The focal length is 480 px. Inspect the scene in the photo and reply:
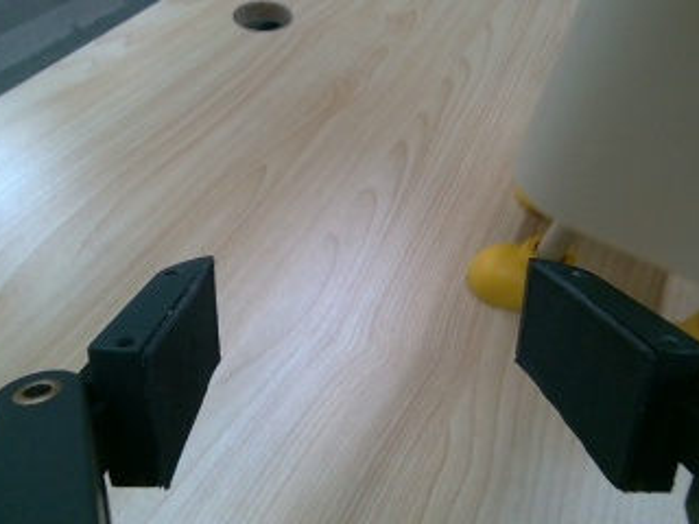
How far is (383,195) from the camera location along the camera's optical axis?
11.14 inches

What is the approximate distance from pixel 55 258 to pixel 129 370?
0.684 feet

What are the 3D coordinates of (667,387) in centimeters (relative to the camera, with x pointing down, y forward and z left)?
(1.8, 7.0, -4.6)

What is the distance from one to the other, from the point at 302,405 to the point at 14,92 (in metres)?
0.289

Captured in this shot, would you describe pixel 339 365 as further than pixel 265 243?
No

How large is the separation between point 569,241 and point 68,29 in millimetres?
1813

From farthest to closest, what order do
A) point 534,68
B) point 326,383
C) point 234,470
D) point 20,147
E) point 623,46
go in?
point 534,68
point 20,147
point 326,383
point 234,470
point 623,46

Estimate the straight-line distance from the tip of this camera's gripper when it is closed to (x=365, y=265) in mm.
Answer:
139

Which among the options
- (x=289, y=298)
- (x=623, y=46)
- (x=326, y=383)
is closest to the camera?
(x=623, y=46)

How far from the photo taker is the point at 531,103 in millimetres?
352

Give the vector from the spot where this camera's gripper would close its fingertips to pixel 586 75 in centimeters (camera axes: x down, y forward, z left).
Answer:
(-6.5, 3.5, -6.8)

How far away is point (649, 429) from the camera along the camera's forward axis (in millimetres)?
72

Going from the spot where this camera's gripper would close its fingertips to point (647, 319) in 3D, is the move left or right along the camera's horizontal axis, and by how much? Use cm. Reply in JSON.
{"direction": "right", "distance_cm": 4.4}

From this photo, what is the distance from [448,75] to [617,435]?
0.333m

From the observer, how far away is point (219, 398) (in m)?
0.204

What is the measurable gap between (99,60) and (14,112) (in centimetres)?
7.3

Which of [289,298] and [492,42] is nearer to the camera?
[289,298]

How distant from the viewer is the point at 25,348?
0.681ft

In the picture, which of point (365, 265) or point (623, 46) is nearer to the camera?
point (623, 46)

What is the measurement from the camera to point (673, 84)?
134 mm

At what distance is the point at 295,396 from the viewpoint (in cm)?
20.8

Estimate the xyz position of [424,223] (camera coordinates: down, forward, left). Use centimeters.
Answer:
(-2.2, 27.3, -4.3)

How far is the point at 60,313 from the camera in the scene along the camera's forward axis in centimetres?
21.9

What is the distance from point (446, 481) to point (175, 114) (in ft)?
0.881

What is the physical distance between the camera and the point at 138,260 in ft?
0.788

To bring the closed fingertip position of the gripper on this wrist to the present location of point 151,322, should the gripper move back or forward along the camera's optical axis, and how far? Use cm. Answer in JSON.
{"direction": "back", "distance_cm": 4.0}

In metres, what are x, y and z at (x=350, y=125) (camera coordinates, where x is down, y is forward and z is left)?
(-0.091, 0.317, 0.000)
